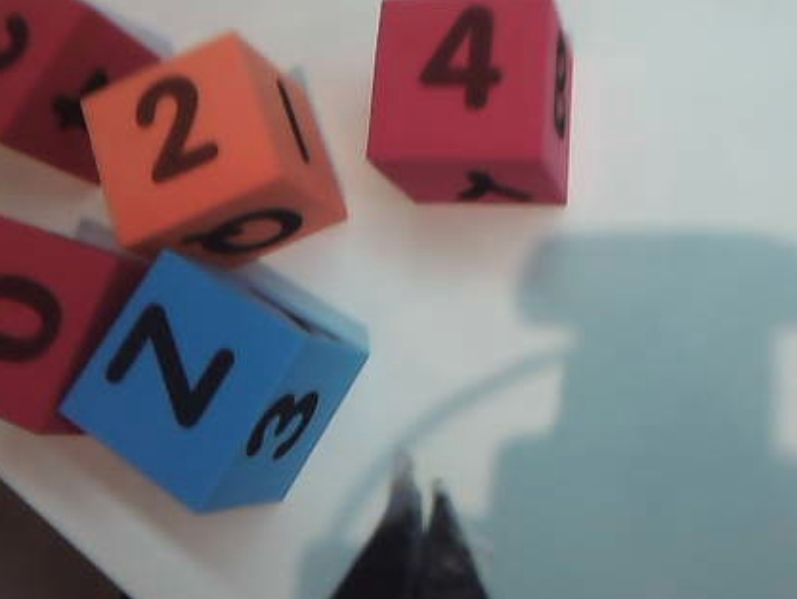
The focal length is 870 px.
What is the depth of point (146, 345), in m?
0.229
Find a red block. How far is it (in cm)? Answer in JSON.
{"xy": [27, 303], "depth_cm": 24.1}
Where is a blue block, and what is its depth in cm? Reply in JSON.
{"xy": [218, 379], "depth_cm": 22.2}
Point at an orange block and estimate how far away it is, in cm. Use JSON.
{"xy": [215, 169], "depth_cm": 24.1}
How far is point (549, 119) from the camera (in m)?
0.233
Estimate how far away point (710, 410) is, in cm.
24.4
